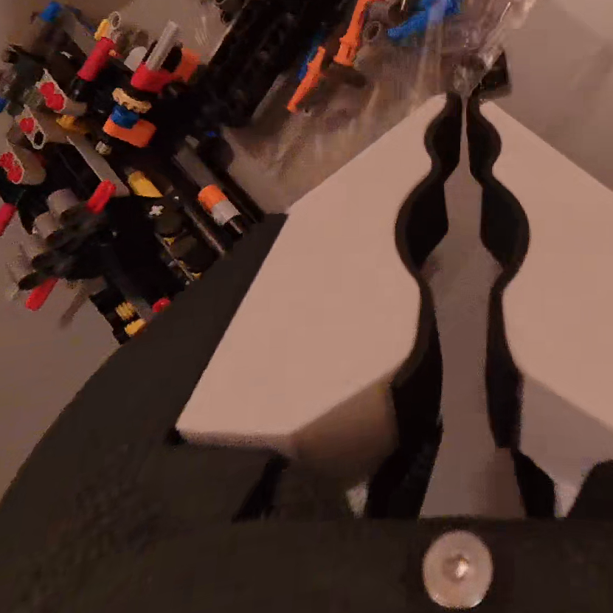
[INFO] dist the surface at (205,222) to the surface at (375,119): 6.3 centimetres
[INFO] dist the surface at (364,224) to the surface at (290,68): 13.6 centimetres
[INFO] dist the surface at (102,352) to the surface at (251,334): 20.2 centimetres
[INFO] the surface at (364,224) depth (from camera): 9.3 centimetres
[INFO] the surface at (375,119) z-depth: 19.2 centimetres
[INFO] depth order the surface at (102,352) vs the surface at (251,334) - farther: The surface at (102,352)
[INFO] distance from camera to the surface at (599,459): 6.6 centimetres
